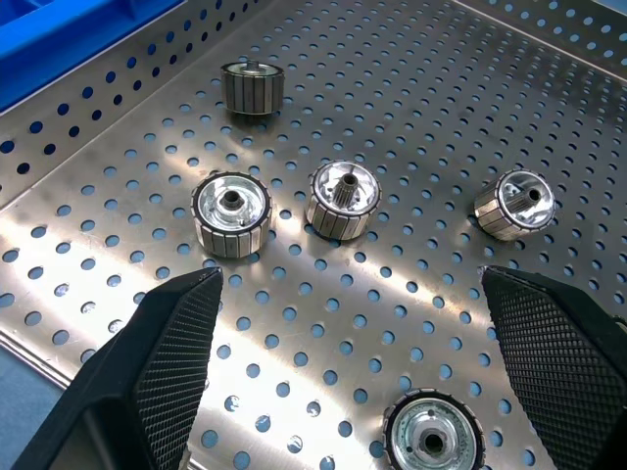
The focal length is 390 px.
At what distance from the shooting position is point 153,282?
19.2 centimetres

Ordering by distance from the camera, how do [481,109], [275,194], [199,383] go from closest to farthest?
[199,383] → [275,194] → [481,109]

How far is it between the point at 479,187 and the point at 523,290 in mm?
193

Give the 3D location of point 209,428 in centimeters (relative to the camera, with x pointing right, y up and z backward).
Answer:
(-4.2, -8.4, -16.6)

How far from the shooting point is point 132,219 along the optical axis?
0.675 feet

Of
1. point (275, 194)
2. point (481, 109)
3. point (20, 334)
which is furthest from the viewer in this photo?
point (481, 109)

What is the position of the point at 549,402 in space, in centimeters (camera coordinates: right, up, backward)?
(4.8, -3.3, -7.5)

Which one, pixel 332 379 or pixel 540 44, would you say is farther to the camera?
pixel 540 44

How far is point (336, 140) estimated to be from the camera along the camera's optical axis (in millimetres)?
260

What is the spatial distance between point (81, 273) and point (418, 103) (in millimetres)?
250

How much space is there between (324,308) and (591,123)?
0.286 m

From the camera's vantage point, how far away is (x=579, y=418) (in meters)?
0.067

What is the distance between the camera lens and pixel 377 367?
0.191 metres

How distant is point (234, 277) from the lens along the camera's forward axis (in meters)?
0.202

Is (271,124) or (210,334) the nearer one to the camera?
(210,334)

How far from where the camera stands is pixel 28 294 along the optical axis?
0.583 ft

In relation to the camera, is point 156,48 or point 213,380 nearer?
point 213,380

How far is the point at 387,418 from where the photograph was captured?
16.9 centimetres

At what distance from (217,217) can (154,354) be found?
12.8 centimetres

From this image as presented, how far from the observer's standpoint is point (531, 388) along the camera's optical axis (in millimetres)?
81

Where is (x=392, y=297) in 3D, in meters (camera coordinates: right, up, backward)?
(0.046, -0.034, -0.210)

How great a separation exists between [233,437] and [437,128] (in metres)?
0.238

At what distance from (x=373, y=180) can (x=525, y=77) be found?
0.223 m
